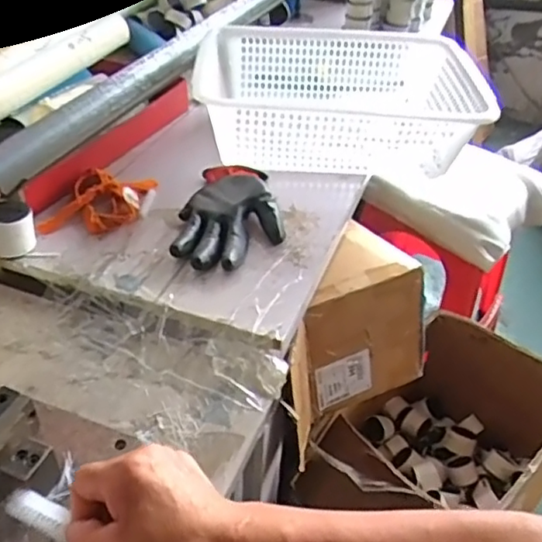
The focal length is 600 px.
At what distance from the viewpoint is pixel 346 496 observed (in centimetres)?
90.2

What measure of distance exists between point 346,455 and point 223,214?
18.16 inches

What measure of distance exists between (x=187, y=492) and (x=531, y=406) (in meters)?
0.925

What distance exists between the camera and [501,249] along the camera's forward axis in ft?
3.925

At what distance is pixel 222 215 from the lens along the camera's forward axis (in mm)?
693

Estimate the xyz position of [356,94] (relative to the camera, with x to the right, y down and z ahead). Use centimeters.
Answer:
(14.5, -30.2, 102.1)

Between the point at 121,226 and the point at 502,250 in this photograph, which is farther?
the point at 502,250

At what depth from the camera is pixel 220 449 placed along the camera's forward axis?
19.69 inches

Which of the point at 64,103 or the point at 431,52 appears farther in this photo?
the point at 431,52

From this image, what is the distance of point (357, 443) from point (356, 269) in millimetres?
283

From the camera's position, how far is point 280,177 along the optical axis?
2.680ft

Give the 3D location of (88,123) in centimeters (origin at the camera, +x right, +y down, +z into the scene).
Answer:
(-23.4, -18.8, 76.2)

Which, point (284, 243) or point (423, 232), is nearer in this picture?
point (284, 243)

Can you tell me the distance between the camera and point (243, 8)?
3.648 ft

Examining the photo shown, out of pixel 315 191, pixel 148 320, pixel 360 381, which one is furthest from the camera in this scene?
pixel 360 381

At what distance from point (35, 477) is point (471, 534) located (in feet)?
0.999

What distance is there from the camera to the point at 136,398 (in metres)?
0.539

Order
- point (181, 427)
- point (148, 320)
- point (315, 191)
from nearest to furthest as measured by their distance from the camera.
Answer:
point (181, 427) < point (148, 320) < point (315, 191)

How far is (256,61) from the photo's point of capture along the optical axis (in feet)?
3.244

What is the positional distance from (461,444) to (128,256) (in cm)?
84.2

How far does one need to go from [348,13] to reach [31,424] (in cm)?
106.1

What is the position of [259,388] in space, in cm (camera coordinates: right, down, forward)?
(-1.1, 10.8, 54.4)

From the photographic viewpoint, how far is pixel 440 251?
130.6 cm
